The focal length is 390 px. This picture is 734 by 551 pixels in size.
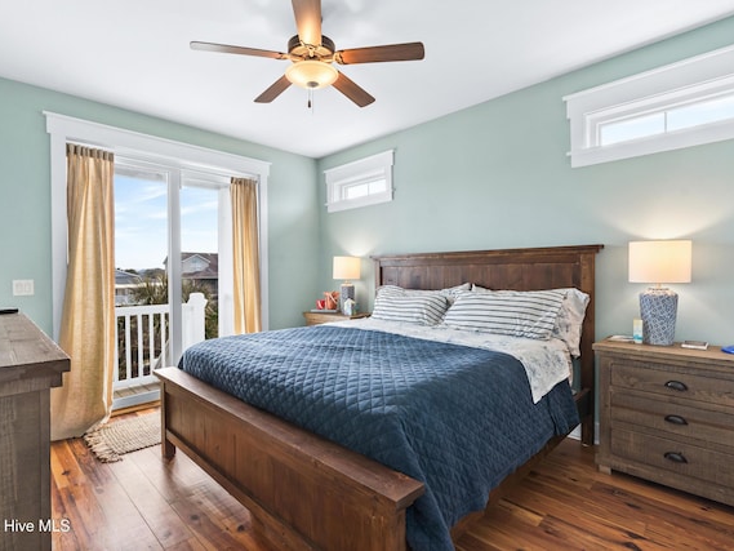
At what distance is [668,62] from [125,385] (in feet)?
16.7

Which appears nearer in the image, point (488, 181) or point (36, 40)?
point (36, 40)

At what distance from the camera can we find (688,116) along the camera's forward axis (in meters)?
2.49

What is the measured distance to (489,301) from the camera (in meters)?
2.81

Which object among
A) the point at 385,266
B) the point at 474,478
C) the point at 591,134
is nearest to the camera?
the point at 474,478

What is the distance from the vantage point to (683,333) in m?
2.45

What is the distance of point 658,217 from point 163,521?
336cm

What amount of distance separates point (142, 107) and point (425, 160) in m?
2.58

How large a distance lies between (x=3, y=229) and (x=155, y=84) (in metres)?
1.54

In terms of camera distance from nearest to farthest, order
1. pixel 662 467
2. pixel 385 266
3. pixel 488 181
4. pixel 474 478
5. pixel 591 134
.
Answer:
pixel 474 478, pixel 662 467, pixel 591 134, pixel 488 181, pixel 385 266

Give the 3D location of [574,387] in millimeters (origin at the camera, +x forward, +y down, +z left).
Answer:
(2851, 818, -1513)

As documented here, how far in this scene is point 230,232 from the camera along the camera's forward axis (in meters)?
4.20

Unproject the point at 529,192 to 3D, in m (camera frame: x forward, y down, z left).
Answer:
(3.11, -0.66, -1.29)

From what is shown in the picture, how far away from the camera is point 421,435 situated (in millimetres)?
1375

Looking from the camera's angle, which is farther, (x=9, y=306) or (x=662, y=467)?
(x=9, y=306)

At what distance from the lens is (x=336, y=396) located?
5.03ft

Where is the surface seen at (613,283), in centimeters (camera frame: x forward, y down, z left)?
(270, 5, -170)

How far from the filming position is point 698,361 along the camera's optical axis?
79.1 inches

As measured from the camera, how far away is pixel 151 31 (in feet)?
7.72

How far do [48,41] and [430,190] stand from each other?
3.01 metres

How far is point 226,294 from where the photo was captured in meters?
4.27

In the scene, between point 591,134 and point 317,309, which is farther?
point 317,309

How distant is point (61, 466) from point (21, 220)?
181 centimetres
